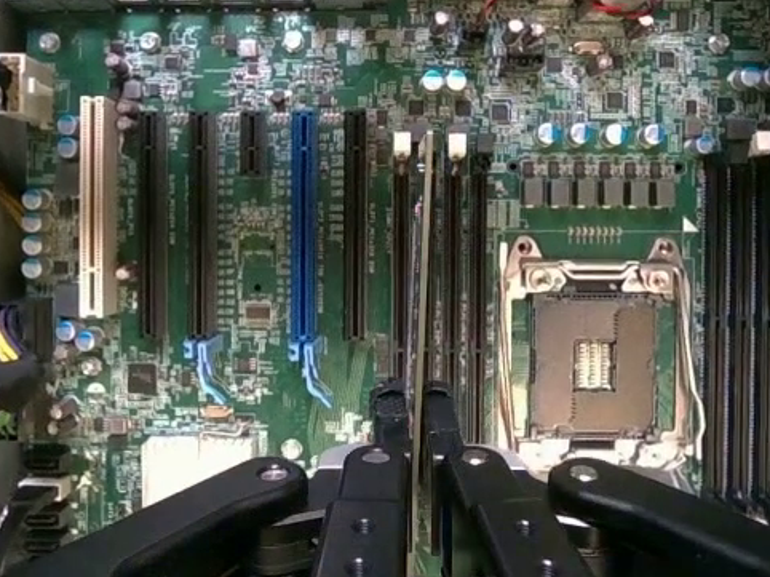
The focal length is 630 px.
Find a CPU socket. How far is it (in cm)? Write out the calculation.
Location: (590, 358)
Edges: (502, 351), (690, 351)
Span in the image = 690 - 502 = 188 px
Real span ≈ 7.6 cm
Depth = focal length × real span / span in the image = 630 × 7.6 / 188 = 25.5 cm
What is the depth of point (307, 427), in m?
0.254
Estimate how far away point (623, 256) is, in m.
0.250
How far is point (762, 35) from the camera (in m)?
0.250
